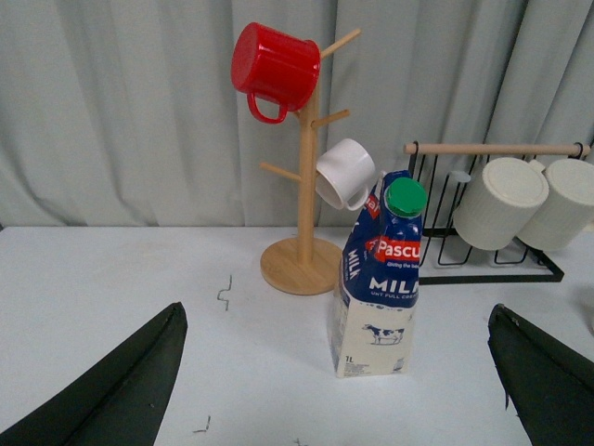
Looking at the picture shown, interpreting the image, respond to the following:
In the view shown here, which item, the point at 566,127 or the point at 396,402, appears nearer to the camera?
the point at 396,402

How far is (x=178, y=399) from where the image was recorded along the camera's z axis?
1.178ft

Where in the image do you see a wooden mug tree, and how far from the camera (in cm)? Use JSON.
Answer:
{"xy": [306, 213], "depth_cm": 48.1}

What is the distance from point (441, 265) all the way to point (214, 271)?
0.33m

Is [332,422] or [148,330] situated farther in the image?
[332,422]

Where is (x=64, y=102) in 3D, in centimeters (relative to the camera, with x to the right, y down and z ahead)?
(-30.1, -16.3, 47.5)

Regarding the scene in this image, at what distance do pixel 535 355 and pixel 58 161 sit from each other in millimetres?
615

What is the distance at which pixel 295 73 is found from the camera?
1.183ft

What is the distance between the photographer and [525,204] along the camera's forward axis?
0.41m

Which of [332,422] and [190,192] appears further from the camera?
[190,192]

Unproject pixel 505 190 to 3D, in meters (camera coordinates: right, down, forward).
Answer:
(0.238, -0.044, 0.421)

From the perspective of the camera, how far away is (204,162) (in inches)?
21.43

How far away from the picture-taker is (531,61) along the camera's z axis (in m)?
0.48

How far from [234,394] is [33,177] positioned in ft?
1.49

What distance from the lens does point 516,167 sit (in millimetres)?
439

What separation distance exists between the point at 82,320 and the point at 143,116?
0.882 feet

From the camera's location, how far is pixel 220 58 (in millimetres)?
464

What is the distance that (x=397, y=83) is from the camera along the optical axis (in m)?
0.48
